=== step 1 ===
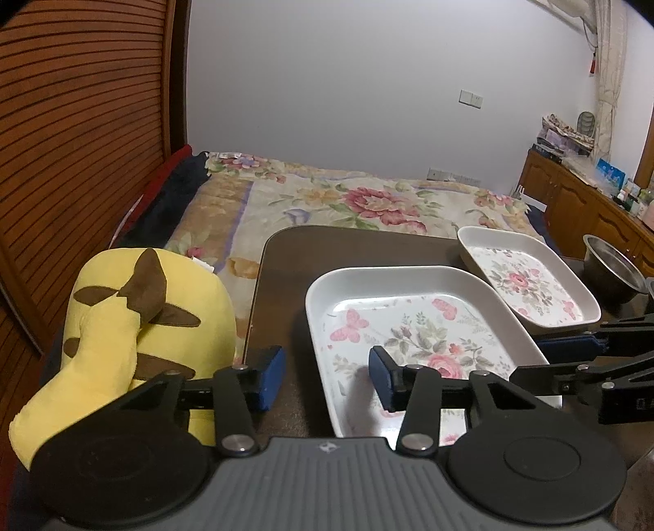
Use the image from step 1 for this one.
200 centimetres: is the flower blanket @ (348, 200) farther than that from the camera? nope
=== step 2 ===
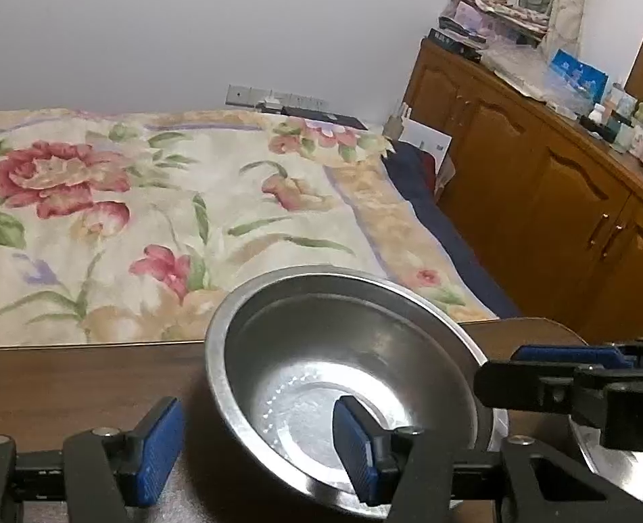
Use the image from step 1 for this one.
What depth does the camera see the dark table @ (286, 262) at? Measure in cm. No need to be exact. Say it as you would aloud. twenty-five centimetres
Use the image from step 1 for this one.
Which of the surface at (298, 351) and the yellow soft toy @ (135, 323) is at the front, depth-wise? the surface at (298, 351)
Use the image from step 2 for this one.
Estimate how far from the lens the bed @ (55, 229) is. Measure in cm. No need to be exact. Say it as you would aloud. sixty-six centimetres
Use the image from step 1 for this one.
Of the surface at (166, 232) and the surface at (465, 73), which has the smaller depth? the surface at (166, 232)
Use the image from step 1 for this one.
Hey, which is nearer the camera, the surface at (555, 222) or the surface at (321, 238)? the surface at (321, 238)
